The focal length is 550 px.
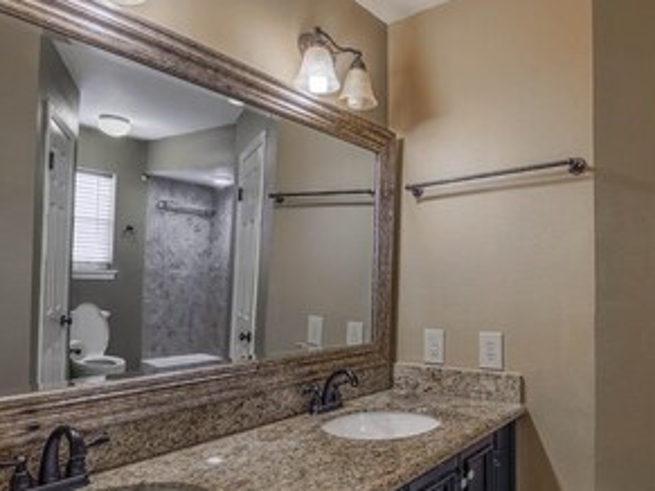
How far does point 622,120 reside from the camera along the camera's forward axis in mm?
1750

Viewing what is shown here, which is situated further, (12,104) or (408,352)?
(408,352)

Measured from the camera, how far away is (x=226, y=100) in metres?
1.61

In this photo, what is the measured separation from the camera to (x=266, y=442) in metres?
1.45

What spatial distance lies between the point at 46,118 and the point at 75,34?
0.20m

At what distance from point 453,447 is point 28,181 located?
3.90 ft

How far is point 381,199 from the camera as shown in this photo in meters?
2.18

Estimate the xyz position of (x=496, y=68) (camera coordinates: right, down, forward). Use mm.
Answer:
(629, -642, 2024)

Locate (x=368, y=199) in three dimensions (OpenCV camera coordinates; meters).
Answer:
(0.17, -0.17, 2.14)

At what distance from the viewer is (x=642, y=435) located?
1.66 metres

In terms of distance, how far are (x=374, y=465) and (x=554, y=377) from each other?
0.86 meters

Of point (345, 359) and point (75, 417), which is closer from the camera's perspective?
point (75, 417)

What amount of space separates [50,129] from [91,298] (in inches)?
15.2

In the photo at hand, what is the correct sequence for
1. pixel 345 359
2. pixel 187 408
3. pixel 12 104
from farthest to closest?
pixel 345 359 > pixel 187 408 > pixel 12 104

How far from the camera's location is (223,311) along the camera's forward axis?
5.24 feet

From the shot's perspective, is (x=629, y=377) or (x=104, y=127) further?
(x=629, y=377)

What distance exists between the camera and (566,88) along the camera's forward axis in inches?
72.8

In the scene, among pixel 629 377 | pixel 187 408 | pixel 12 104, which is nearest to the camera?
pixel 12 104

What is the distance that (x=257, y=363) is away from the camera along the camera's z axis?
1647 mm

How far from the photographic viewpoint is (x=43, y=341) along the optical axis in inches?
46.9

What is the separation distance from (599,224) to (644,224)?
0.13 m

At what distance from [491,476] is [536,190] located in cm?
97

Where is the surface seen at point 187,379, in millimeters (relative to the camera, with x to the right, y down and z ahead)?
(-360, 356, 1429)
